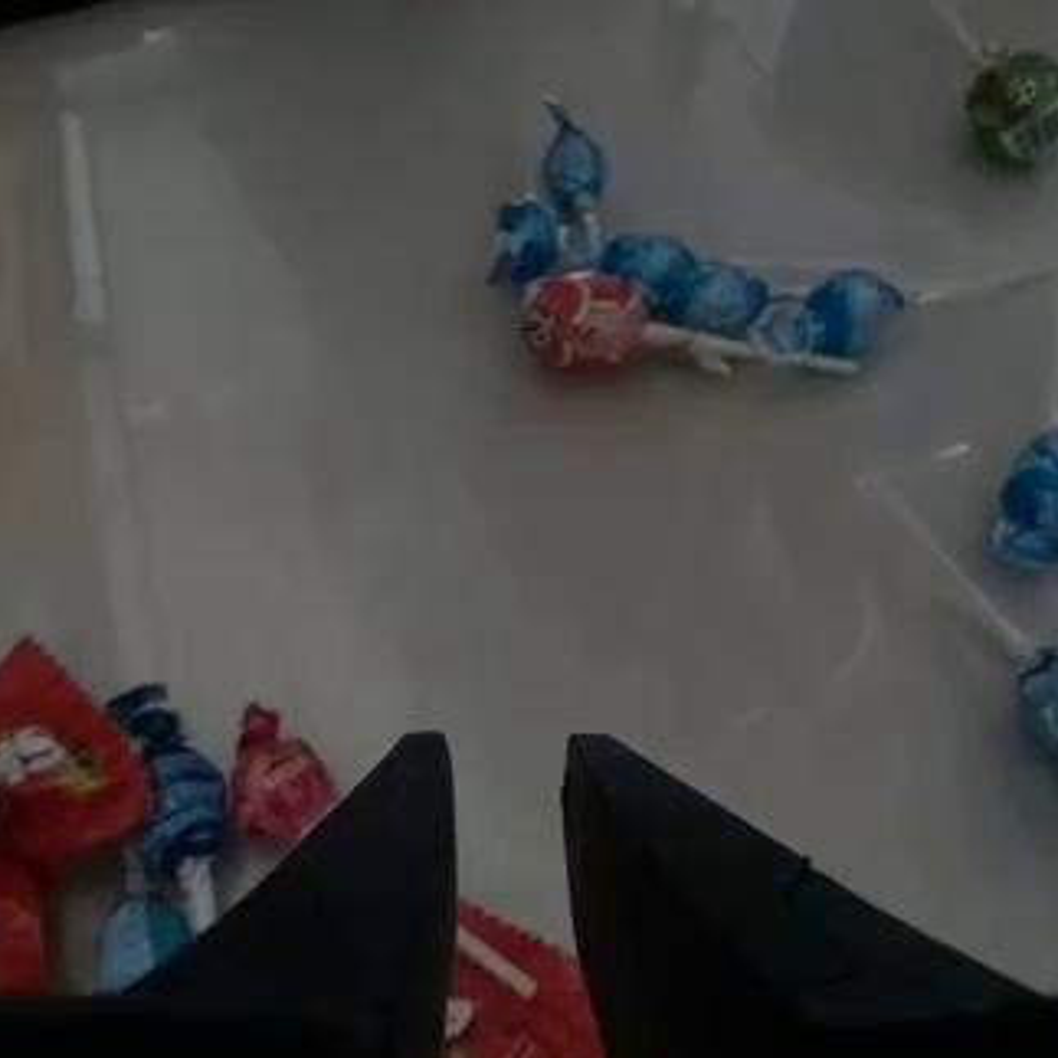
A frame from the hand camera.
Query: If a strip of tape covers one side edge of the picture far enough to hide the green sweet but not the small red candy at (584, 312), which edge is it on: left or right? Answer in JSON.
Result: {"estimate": "right"}
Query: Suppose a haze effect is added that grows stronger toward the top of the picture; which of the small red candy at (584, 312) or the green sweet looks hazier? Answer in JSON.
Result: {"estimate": "the green sweet"}
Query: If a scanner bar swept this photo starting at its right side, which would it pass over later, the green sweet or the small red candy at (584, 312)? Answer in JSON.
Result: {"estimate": "the small red candy"}
